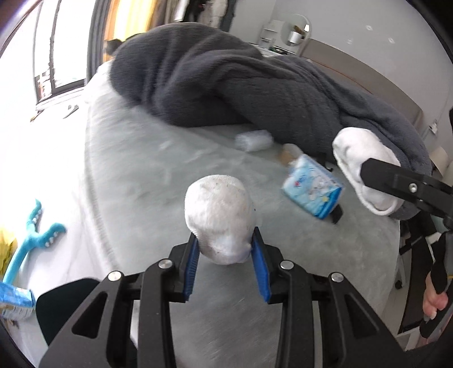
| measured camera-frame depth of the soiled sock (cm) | 10 |
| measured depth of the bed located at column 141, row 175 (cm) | 18 |
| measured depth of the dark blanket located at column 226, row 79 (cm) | 22 |
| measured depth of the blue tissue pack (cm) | 20 |
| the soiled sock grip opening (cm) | 5 |
